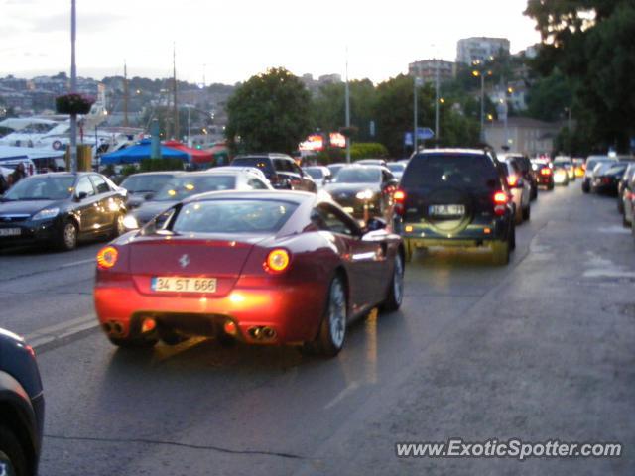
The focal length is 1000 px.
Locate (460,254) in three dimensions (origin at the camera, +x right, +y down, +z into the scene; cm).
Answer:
(256, 29, 1781)

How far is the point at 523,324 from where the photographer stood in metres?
10.1

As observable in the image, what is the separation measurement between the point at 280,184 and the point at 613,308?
19.9 metres

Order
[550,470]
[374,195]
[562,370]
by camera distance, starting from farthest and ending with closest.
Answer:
[374,195] > [562,370] > [550,470]

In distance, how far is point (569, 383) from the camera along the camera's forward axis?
296 inches

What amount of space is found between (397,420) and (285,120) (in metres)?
50.8

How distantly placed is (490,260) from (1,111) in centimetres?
4955

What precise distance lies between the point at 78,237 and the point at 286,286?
13143 mm

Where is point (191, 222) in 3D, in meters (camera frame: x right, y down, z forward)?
(-1.09, -0.13, 8.67)

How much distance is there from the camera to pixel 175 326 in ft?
25.5

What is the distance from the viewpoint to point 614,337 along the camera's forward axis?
30.8ft

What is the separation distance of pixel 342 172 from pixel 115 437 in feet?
76.2

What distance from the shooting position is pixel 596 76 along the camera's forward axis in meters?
48.2

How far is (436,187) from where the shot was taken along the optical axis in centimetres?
1577

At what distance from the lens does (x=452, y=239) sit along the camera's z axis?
15.7 m

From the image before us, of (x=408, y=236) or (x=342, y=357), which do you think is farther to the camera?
(x=408, y=236)

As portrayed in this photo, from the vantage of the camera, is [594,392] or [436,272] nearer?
[594,392]

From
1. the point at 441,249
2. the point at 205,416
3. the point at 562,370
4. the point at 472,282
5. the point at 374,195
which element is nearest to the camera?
the point at 205,416

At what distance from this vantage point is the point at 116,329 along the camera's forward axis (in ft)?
26.3

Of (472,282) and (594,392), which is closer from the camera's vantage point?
(594,392)

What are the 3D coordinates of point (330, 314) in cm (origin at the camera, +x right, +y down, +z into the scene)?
(11, 64, 825)

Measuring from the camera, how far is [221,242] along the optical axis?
7801 millimetres

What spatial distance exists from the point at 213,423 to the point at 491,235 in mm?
9815
